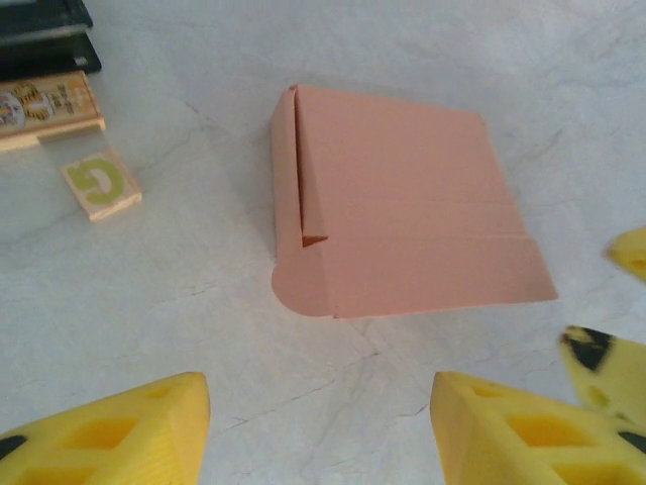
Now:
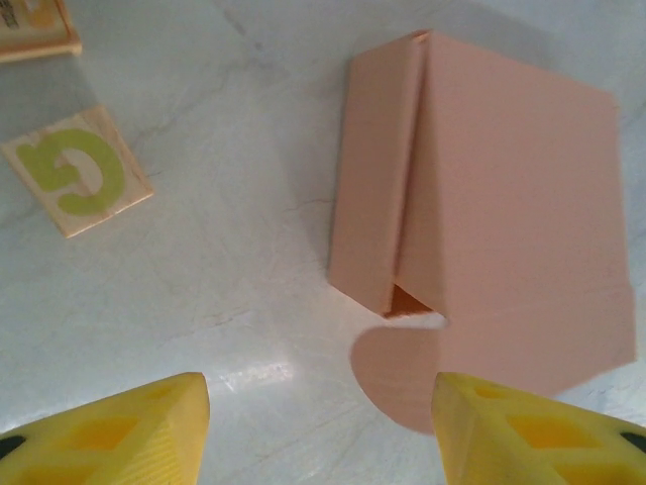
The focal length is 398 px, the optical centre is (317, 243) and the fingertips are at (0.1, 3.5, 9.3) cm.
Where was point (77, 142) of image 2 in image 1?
[98, 165]
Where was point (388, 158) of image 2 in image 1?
[288, 161]
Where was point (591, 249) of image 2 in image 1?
[476, 210]
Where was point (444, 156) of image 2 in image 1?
[315, 148]
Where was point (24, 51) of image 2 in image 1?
[75, 123]
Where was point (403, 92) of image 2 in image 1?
[287, 120]
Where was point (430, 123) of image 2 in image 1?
[304, 134]
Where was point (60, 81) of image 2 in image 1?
[92, 142]
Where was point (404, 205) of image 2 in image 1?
[298, 185]
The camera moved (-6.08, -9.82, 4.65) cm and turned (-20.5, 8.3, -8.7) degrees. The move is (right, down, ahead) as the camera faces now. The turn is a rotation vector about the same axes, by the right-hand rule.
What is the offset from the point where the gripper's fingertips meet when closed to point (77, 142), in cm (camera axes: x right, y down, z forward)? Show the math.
Match in image 1: (98, 165)
Lens distortion: small
With the camera's turn undone = (98, 165) rotated by (20.5, -8.3, 8.7) degrees = (-3, -71)
Shift in y = -71 - 142 = -213 px
Pixels from centre = -71 - 243 = -314 px
Depth = (focal length * move down - pixels from centre * move ahead) / shift = (398 * (-9.82) - (-314) * 4.65) / (-213) = (-3908.36 - (-1460.1)) / (-213) = -2448.26 / (-213) = 11.5 cm
Right of the camera = (x - centre x) * depth / focal length = (77 - 317) * 11.5 / 398 = -6.9 cm
Down from the camera = (y - centre y) * depth / focal length = (142 - 243) * 11.5 / 398 = -2.9 cm
Offset = (right, down, depth) - fingertips = (-6.9, -2.9, 11.5) - (0.1, 3.5, 9.3) = (-7.0, -6.4, 2.2) cm
Between the fingers? no
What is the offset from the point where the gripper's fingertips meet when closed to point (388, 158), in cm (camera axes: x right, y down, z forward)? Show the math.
Match in image 1: (288, 161)
Lens distortion: small
With the camera's turn undone = (288, 161) rotated by (20.5, -8.3, 8.7) degrees = (247, -20)
Shift in y = -20 - 158 = -178 px
Pixels from centre = -20 - 243 = -263 px
Depth = (focal length * move down - pixels from centre * move ahead) / shift = (398 * (-9.82) - (-263) * 4.65) / (-178) = (-3908.36 - (-1222.95)) / (-178) = -2685.41 / (-178) = 15.1 cm
Right of the camera = (x - centre x) * depth / focal length = (388 - 317) * 15.1 / 398 = 2.7 cm
Down from the camera = (y - centre y) * depth / focal length = (158 - 243) * 15.1 / 398 = -3.2 cm
Offset = (right, down, depth) - fingertips = (2.7, -3.2, 15.1) - (0.1, 3.5, 9.3) = (2.6, -6.7, 5.8) cm
Between the fingers? no
